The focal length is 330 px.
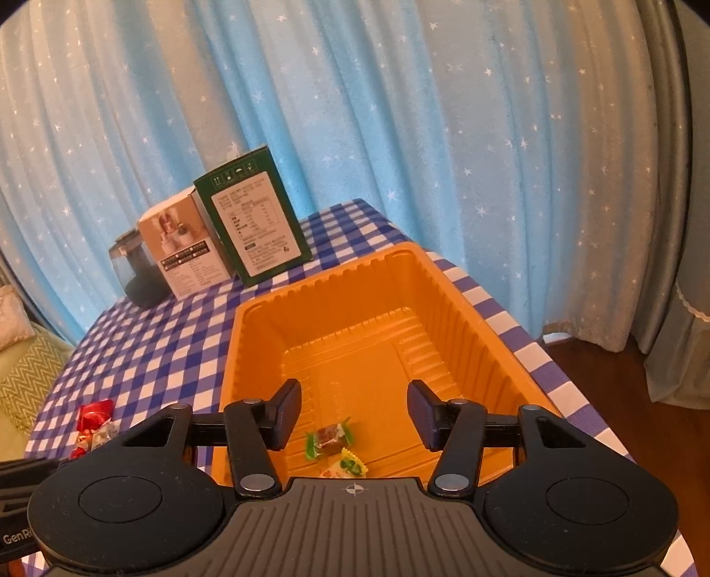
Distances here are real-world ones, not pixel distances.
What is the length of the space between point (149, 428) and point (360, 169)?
77.4 centimetres

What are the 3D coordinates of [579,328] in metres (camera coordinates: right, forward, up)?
(0.866, 1.065, -0.085)

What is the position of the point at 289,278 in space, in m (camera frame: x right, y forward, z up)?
(-0.102, 0.525, 0.045)

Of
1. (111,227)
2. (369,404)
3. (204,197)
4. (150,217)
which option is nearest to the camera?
(369,404)

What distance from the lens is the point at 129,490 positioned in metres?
0.046

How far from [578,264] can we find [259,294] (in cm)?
100.2

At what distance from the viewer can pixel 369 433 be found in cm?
26.3

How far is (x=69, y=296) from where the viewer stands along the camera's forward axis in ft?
3.407

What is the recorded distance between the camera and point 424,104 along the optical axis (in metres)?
0.657

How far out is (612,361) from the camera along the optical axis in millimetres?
975

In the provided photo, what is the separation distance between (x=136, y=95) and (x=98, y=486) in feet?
3.224

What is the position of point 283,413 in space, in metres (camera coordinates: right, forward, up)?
(-0.022, 0.101, -0.034)

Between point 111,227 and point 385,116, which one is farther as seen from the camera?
point 111,227

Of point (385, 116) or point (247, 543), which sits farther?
point (385, 116)

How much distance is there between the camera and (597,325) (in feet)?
3.271

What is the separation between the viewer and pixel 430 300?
0.309 metres

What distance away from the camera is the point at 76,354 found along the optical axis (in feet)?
1.955

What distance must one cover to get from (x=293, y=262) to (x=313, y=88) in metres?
0.418

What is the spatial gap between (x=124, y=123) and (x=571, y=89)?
121.3 cm

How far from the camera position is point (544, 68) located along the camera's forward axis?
569 millimetres

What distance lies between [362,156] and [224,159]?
326 mm

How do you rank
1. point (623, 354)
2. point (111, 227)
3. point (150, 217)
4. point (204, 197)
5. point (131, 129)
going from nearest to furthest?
point (204, 197)
point (150, 217)
point (131, 129)
point (111, 227)
point (623, 354)

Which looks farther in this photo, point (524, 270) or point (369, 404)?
point (524, 270)
